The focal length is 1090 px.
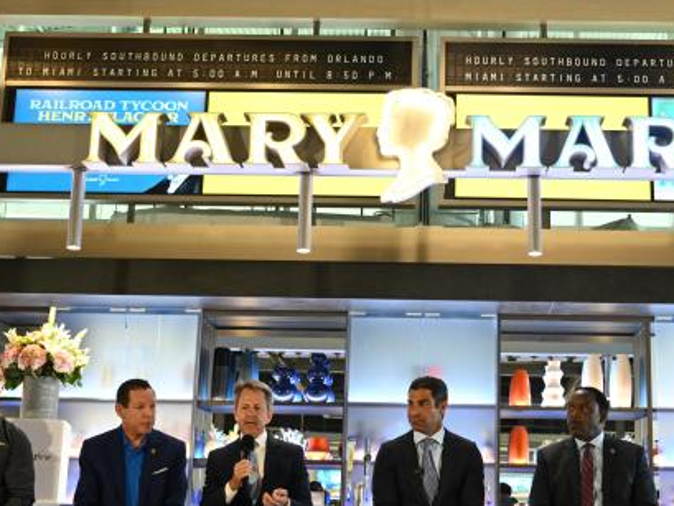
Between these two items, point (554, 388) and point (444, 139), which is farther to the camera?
point (554, 388)

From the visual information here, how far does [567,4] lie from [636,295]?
187 cm

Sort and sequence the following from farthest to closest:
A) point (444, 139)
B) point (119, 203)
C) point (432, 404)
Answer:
1. point (119, 203)
2. point (432, 404)
3. point (444, 139)

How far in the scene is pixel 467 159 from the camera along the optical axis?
413cm

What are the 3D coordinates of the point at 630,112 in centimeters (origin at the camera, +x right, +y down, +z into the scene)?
(176, -84, 647)

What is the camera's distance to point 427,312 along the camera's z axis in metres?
6.86

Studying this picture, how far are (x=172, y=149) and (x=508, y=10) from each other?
130 inches

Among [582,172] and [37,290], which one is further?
[37,290]

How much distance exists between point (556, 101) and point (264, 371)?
2.55 m

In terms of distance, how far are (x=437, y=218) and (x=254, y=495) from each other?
15.5 ft

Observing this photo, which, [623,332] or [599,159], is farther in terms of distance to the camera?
[623,332]

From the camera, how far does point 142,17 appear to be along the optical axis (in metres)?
7.01

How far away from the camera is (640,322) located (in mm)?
6838

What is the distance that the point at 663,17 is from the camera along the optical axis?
265 inches

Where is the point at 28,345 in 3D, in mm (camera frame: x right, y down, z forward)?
(-1691, 516, 6148)

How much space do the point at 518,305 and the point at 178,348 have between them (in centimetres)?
222

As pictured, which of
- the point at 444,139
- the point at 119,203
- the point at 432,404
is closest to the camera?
the point at 444,139

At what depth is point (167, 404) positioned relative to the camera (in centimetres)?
704

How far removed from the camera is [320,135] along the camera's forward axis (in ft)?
13.8

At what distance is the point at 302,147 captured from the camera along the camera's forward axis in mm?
4183

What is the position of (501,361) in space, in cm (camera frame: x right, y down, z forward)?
(109, 72, 710)

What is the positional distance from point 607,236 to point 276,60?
2.27 metres

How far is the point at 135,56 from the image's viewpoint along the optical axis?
6.88 m
